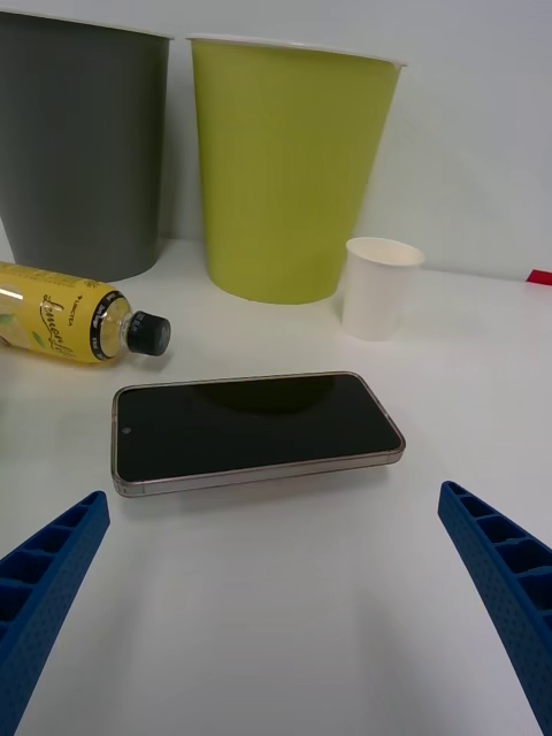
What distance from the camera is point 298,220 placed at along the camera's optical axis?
17.06 inches

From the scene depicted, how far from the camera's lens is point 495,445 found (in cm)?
33.0

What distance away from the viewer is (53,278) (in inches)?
13.17

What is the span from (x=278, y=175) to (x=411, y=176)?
24.1 centimetres

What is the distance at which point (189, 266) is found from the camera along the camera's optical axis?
0.55 m

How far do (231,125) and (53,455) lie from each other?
0.31m

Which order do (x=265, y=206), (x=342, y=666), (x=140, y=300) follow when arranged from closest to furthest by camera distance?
(x=342, y=666) → (x=265, y=206) → (x=140, y=300)

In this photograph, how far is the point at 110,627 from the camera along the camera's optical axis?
0.20 meters

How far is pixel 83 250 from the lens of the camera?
45.8 centimetres

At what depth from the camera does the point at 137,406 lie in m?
0.26

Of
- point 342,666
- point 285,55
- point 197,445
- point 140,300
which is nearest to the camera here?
point 342,666

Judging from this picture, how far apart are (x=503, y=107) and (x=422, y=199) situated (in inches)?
5.03

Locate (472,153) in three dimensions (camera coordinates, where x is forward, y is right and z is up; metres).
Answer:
(0.545, 0.241, 0.263)

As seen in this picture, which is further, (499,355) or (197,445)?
(499,355)

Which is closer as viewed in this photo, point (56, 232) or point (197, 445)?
point (197, 445)

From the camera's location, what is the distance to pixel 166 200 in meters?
0.60

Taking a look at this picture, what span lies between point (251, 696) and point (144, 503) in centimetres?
11.3

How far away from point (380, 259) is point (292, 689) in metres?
0.36

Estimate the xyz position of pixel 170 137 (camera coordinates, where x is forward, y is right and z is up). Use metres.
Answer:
(0.552, -0.128, 0.286)

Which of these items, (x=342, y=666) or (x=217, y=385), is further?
(x=217, y=385)

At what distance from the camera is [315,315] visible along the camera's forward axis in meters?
0.47

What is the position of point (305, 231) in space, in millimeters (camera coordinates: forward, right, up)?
(442, 30, 135)

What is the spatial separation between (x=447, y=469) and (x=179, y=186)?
19.02 inches
